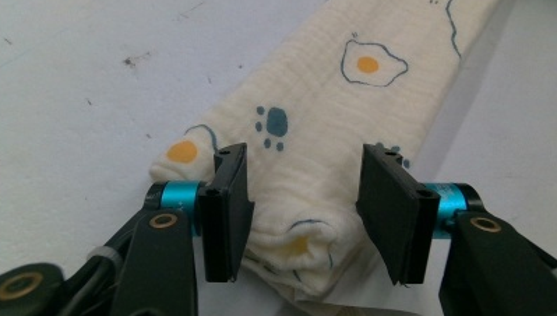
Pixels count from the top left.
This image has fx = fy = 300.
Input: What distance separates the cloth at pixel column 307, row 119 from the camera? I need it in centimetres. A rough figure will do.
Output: Approx. 12 centimetres
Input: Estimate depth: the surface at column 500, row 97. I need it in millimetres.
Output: Approx. 158 millimetres
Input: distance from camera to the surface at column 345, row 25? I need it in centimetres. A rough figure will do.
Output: Approx. 16 centimetres
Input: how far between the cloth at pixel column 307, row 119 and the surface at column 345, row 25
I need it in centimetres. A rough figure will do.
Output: Approx. 7 centimetres
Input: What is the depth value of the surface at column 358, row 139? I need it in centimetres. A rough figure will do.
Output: Approx. 12 centimetres
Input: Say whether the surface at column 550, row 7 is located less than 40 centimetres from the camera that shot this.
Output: Yes
